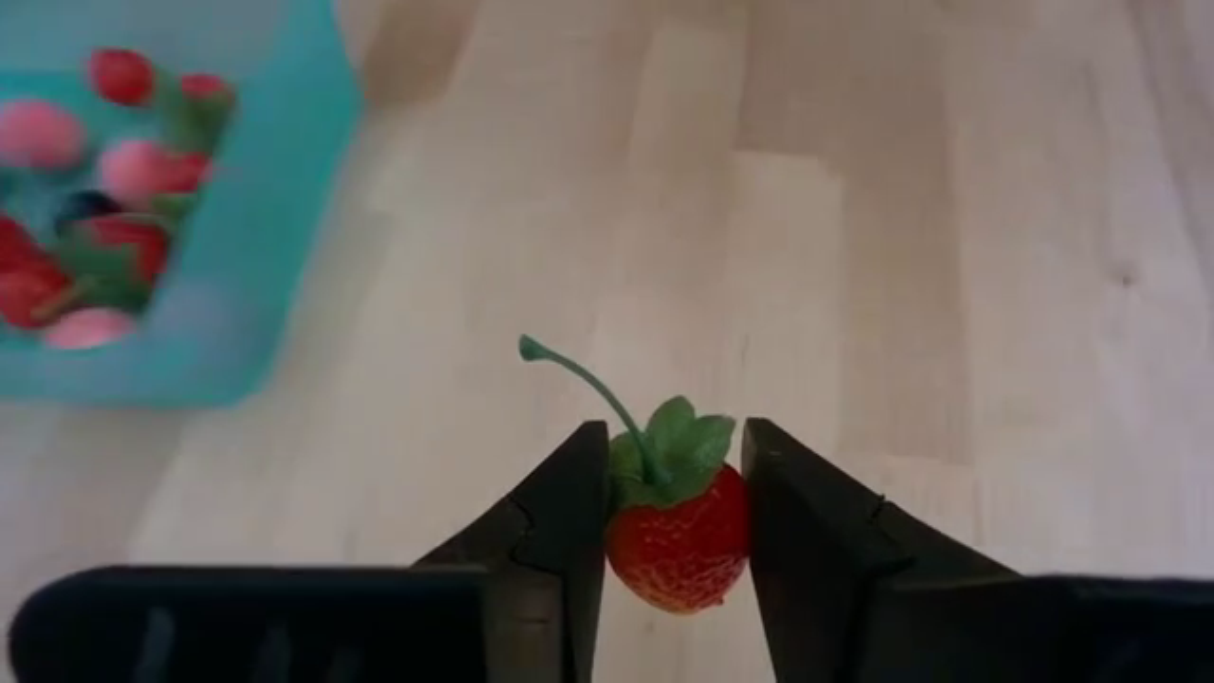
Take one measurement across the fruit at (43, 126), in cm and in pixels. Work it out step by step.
Actual span: about 2.9 cm
Opposite edges: (43, 101), (43, 169)
Apparent span = 169 - 101 = 68 px
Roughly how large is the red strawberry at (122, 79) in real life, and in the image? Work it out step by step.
Actual span: about 2.5 cm
Opposite edges: (122, 50), (122, 105)
Apparent span = 105 - 50 = 55 px
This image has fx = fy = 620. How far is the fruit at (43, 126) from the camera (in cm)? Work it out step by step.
Depth = focal length * actual span / apparent span = 620 * 2.9 / 68 = 26.4 cm
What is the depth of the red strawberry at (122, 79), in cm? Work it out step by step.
Depth = focal length * actual span / apparent span = 620 * 2.5 / 55 = 28.2 cm
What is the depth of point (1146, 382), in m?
0.22
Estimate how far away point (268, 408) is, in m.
0.22
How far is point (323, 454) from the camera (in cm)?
21.5
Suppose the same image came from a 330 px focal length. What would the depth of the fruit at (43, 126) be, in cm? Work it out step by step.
Depth = focal length * actual span / apparent span = 330 * 2.9 / 68 = 14.1 cm
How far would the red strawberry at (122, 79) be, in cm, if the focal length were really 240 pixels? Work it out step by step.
Depth = focal length * actual span / apparent span = 240 * 2.5 / 55 = 10.9 cm
